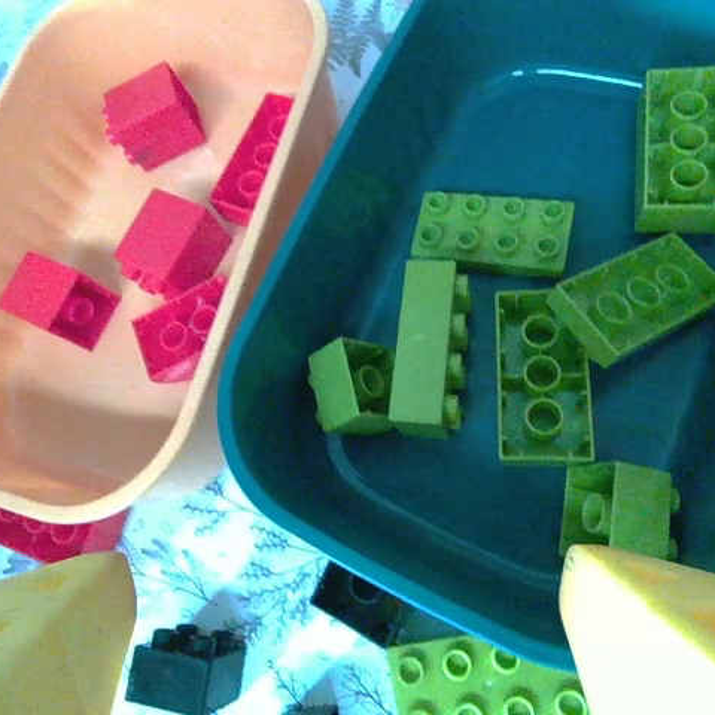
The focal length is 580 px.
Prompt: If you covered the right half of this photo with your hand, would most of the long red plastic brick near (46, 542) still be visible?
Response: yes

Prompt: Could the gripper sweep through the whole left half of the photo and hit the long red plastic brick near (46, 542)?
Response: yes

